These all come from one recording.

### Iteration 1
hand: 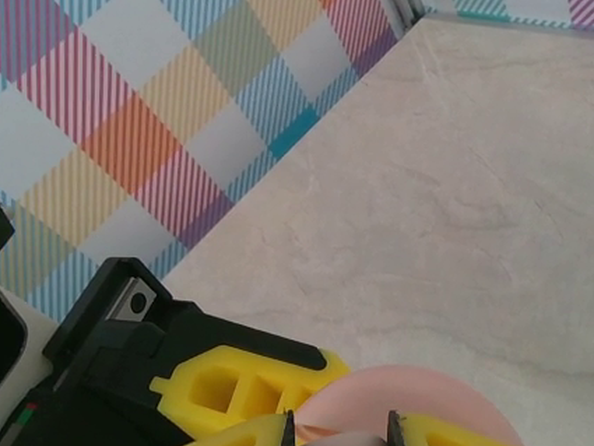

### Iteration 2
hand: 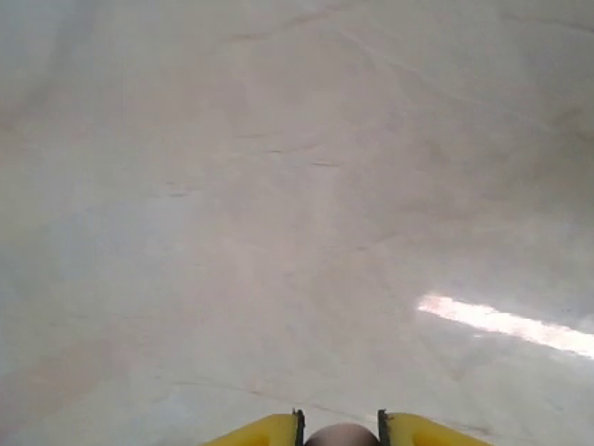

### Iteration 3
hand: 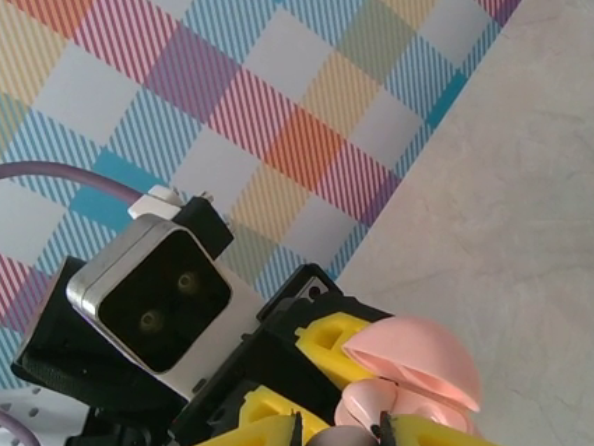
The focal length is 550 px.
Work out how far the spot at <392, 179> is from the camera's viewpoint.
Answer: about 31.7 in
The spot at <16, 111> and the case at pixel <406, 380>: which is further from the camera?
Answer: the spot at <16, 111>
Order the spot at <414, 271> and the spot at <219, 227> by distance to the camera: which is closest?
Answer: the spot at <219, 227>
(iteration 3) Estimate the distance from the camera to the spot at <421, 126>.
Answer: about 31.3 in
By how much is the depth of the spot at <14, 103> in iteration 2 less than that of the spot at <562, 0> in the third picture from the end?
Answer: 12.9 in
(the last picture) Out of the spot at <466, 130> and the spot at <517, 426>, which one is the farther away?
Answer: the spot at <466, 130>
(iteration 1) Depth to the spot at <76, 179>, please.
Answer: about 24.9 in
